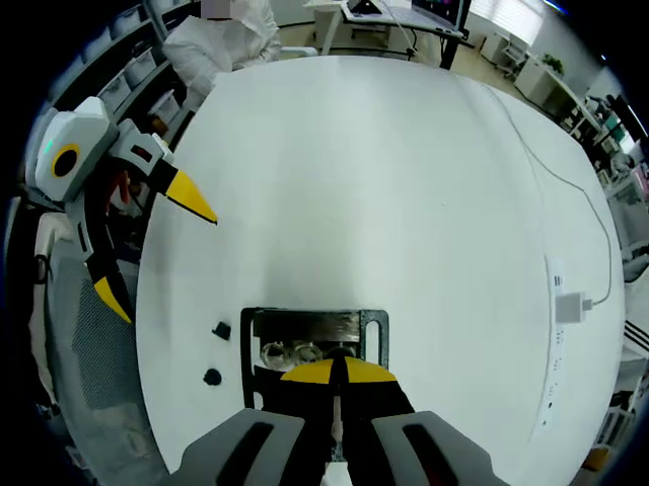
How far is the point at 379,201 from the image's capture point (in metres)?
0.214

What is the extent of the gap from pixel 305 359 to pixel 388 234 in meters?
0.137

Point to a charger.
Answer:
[571, 305]

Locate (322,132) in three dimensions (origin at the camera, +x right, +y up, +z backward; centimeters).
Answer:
(-1.4, 16.0, -24.1)

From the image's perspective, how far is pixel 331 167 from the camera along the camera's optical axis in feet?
0.740

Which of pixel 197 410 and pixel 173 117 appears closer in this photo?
pixel 197 410

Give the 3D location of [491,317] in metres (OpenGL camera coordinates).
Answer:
(0.170, -0.065, -0.181)

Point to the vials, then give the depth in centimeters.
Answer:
(289, 352), 13.5 centimeters

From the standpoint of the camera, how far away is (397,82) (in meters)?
0.275

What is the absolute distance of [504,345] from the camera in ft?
0.563

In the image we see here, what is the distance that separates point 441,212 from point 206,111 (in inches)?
16.40

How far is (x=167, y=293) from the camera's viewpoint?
0.639ft

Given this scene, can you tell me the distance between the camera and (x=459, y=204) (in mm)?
213

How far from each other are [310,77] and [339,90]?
0.075 metres

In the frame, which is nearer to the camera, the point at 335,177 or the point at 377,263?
the point at 377,263

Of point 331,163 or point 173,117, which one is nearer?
point 331,163

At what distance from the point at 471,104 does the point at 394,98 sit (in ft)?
0.546

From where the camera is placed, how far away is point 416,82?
27.7 centimetres

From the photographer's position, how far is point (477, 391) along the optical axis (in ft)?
0.529
